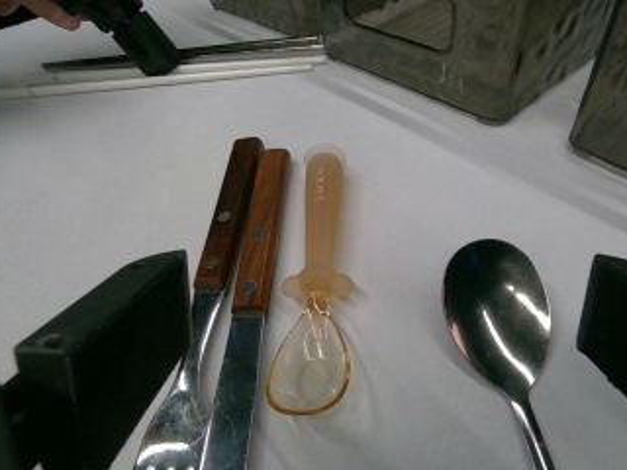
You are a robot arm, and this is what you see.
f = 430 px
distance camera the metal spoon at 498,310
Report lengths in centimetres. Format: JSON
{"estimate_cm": 13.5}
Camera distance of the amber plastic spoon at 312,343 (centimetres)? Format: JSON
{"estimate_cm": 15.1}
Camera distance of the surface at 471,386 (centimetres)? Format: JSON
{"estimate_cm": 13.1}
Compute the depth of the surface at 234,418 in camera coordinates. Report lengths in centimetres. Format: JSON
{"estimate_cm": 13.4}
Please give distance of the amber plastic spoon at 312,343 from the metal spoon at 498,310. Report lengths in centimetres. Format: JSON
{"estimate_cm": 6.4}
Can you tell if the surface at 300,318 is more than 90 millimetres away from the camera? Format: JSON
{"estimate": true}
